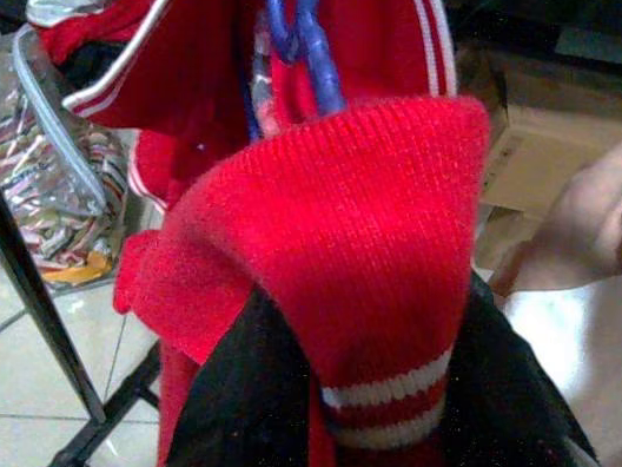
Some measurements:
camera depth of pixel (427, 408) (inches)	2.5
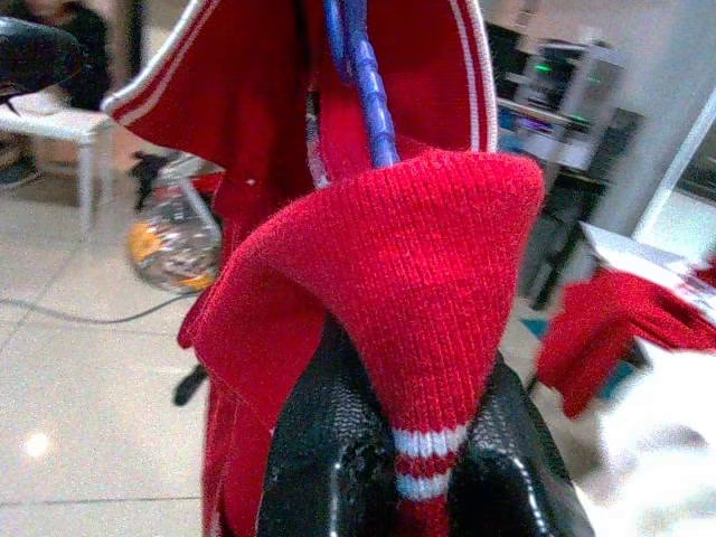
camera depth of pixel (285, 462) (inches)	2.3
